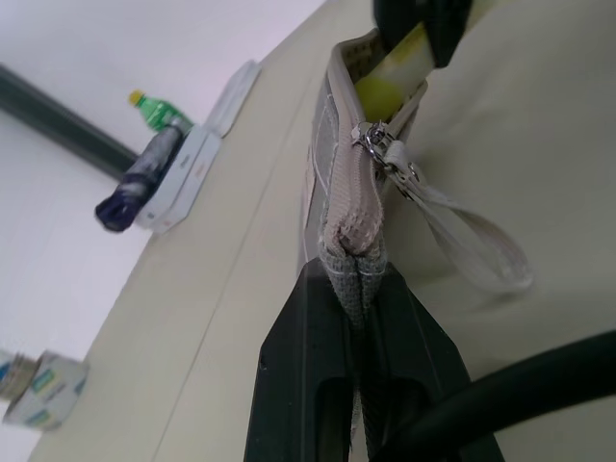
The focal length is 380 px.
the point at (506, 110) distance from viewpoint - 17.1 centimeters
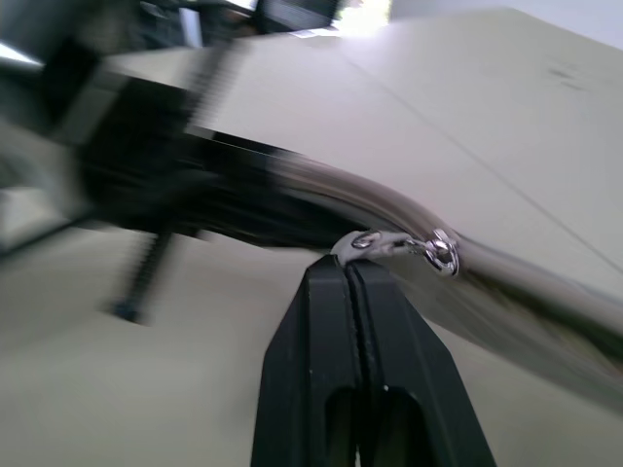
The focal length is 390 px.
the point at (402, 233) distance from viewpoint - 9.3 centimeters
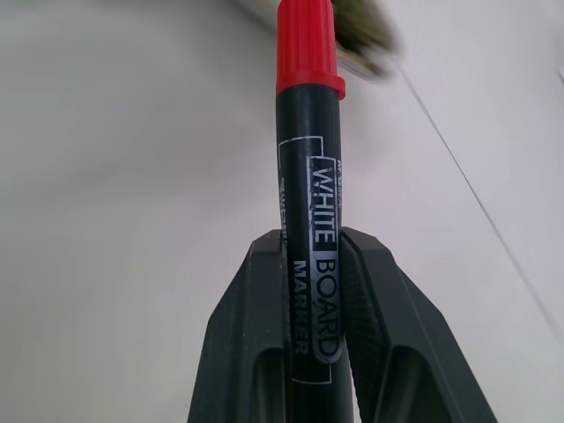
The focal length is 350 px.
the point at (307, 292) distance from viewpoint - 8.1 centimeters
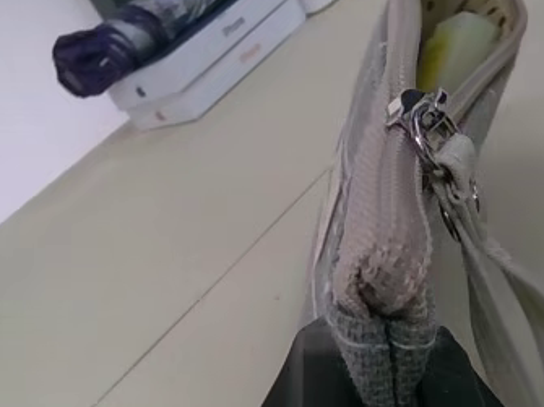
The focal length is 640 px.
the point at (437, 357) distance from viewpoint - 7.0 centimeters
